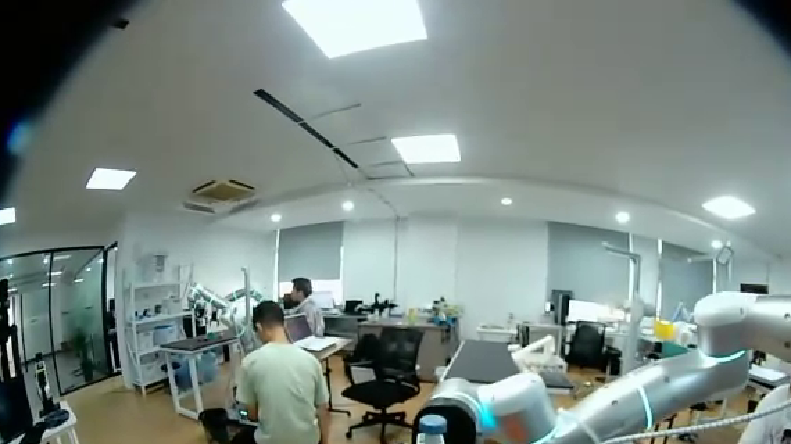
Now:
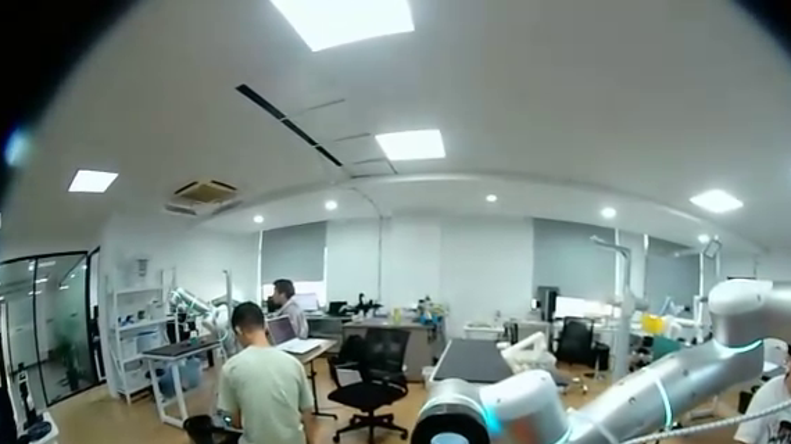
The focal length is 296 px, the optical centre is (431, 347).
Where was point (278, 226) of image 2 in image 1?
[295, 225]
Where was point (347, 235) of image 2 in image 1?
[364, 235]
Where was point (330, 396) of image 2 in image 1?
[344, 392]
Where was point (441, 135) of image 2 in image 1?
[457, 139]
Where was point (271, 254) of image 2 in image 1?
[288, 253]
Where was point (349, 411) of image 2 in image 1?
[362, 408]
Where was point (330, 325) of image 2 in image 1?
[346, 323]
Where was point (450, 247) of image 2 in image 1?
[465, 249]
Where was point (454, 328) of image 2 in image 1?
[468, 329]
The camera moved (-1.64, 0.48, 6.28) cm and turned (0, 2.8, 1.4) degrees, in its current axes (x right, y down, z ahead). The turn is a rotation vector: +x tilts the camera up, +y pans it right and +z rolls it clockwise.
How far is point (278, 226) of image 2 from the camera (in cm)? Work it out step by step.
In image 1: (295, 225)
Lens distortion: too large to triangulate
Estimated depth: about 484.1 cm
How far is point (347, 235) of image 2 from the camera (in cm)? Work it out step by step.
In image 1: (364, 235)
Lens distortion: too large to triangulate
Estimated depth: about 491.7 cm
